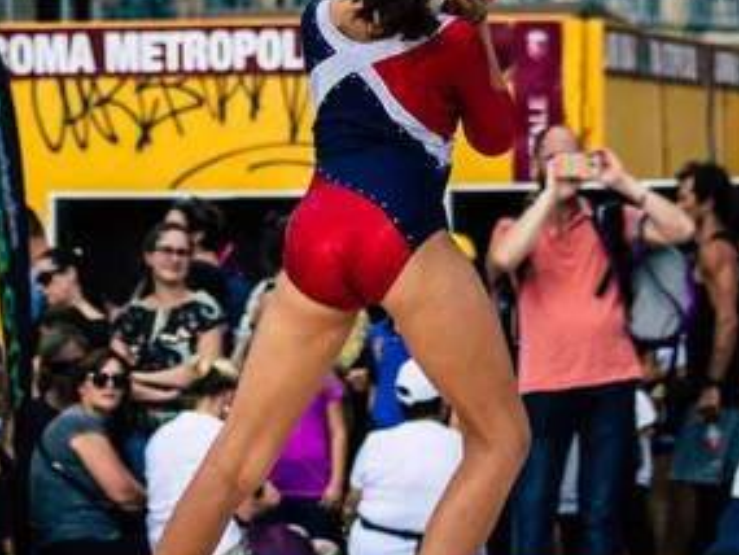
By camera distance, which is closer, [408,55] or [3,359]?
[408,55]

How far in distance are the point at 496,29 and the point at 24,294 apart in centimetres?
1064

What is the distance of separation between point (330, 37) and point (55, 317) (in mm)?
6900

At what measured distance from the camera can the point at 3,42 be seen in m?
25.5

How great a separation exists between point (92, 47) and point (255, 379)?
18015mm

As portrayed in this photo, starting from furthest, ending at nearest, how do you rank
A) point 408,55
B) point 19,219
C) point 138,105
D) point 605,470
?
point 138,105
point 19,219
point 605,470
point 408,55

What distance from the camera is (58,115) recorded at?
2557 cm

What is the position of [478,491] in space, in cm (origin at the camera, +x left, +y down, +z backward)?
(-24, 47, -776)

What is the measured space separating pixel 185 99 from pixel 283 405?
1838 cm

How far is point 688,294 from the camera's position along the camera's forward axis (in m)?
13.6

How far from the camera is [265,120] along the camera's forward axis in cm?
2604

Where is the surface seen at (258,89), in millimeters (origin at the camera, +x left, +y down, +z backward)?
(823, -1388, -26133)

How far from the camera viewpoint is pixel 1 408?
605 inches

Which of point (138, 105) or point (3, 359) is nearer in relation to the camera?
point (3, 359)

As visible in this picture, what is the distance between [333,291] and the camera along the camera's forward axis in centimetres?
774

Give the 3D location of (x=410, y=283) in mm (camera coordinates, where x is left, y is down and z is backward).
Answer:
(-90, 14, -7709)

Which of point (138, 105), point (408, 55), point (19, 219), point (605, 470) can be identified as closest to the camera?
point (408, 55)

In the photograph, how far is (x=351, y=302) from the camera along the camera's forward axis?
7.76m

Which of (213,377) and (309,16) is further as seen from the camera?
(213,377)

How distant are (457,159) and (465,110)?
16.8 meters

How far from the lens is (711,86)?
31452mm

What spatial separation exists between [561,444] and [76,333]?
2.25m

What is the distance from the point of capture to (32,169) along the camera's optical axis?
25.5 metres
